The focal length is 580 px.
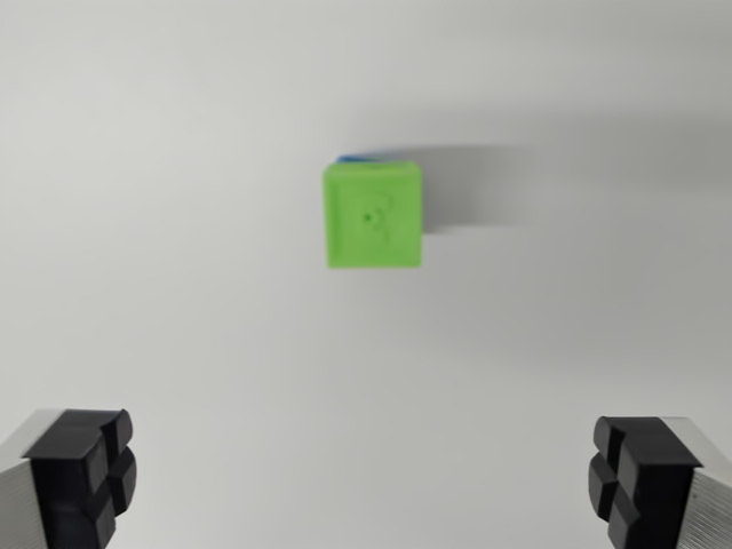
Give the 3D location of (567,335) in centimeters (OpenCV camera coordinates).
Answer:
(15.1, 4.6, 45.4)

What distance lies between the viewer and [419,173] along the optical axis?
0.318 metres

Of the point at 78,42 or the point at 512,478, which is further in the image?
the point at 512,478

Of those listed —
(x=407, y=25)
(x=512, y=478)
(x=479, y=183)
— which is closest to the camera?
(x=407, y=25)

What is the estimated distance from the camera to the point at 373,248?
1.079 ft

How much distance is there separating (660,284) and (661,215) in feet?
0.173

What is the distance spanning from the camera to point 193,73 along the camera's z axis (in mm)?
403

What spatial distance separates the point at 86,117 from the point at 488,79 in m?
0.283

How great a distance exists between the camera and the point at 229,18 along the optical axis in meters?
0.393

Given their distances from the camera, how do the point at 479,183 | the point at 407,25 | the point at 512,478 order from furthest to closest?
the point at 512,478 > the point at 479,183 > the point at 407,25

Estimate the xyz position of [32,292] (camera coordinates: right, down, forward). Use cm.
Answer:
(-26.2, 1.2, 44.8)

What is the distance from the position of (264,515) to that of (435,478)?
15.0 centimetres

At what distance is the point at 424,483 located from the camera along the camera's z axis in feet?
1.615

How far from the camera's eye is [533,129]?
0.411 meters

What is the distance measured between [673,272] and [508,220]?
13.2cm

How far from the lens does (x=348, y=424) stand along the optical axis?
18.80 inches

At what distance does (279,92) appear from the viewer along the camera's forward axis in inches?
15.96

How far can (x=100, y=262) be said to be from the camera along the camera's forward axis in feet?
1.446

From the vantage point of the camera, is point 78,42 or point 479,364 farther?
point 479,364

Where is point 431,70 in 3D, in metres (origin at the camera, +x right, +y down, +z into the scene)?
(0.039, -0.142, 0.401)

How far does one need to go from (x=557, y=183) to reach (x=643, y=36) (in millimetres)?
110

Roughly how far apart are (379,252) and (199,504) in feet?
1.019

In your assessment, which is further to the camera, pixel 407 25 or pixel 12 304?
pixel 12 304
